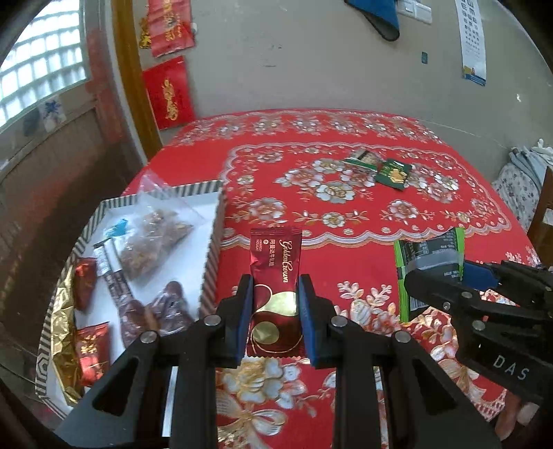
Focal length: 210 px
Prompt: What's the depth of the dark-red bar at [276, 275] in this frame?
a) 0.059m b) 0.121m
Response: b) 0.121m

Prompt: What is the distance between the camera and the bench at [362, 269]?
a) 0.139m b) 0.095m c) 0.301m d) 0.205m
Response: d) 0.205m

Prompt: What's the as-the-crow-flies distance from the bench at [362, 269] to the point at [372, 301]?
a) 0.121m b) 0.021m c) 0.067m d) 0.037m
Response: d) 0.037m

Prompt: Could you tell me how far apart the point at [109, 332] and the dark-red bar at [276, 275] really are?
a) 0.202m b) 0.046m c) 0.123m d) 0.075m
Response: a) 0.202m

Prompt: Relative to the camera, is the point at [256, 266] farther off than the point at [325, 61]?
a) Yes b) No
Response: b) No

